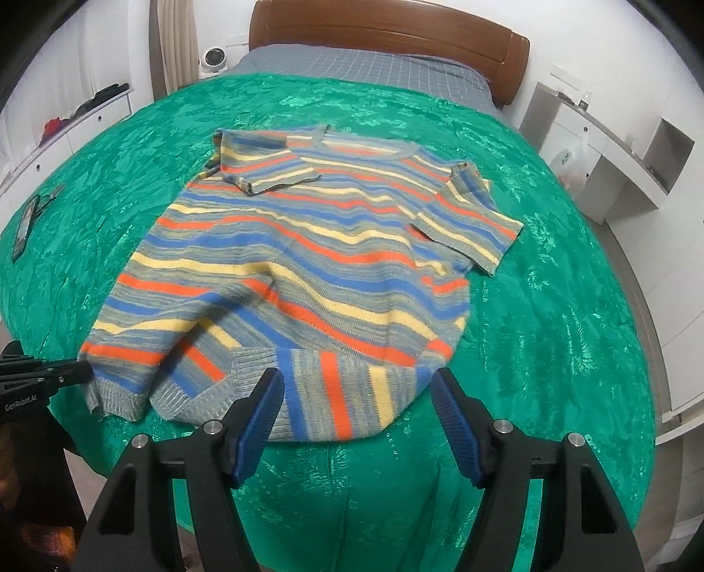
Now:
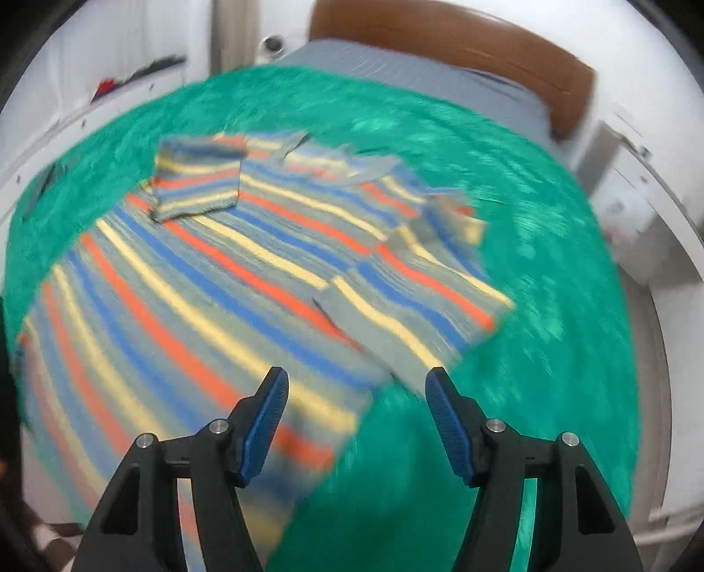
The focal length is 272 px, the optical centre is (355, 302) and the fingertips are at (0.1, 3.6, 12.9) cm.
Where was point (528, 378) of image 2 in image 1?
[546, 269]
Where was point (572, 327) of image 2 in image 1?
[562, 241]
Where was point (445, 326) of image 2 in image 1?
[490, 237]
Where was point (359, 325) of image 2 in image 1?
[444, 238]
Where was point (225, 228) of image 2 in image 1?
[329, 189]
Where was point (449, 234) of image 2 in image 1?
[476, 188]
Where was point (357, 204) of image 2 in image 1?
[408, 172]
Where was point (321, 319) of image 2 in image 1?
[421, 236]
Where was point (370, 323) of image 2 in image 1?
[451, 237]
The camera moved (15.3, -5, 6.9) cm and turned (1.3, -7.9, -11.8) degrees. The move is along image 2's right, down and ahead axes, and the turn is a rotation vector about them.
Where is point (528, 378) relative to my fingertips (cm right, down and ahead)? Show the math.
Same point in image 1: (546, 269)
Lens distortion: too large to triangulate
Estimated depth ≈ 18.8 cm
Right of the camera ≈ 14.5 cm
Down from the camera ≈ 6.4 cm
Offset = (right, down, depth) − fingertips = (14.5, 6.4, 18.8) − (0.1, 3.6, 12.9) = (14.4, 2.8, 5.9) cm
Between the fingers? no
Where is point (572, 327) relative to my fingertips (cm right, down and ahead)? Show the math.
Same point in image 1: (562, 241)
Lens distortion: too large to triangulate
Estimated depth ≈ 21.8 cm
Right of the camera ≈ 22.9 cm
Down from the camera ≈ 2.7 cm
Offset = (right, down, depth) − fingertips = (22.9, 2.7, 21.8) − (0.1, 3.6, 12.9) = (22.8, -0.9, 8.9) cm
Between the fingers? no
